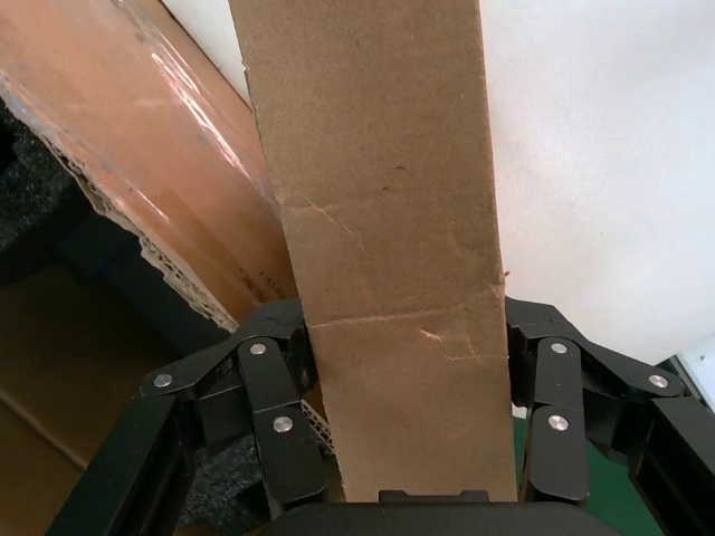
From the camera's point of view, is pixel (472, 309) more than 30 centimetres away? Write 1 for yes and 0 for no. 0
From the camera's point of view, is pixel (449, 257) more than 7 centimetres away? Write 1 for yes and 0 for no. 1
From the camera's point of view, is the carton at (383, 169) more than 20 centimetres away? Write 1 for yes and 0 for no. 0
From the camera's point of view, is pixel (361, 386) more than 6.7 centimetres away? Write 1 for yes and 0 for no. 1
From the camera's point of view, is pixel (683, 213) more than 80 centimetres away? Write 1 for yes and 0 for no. 0
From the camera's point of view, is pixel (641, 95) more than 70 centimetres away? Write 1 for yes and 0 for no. 0
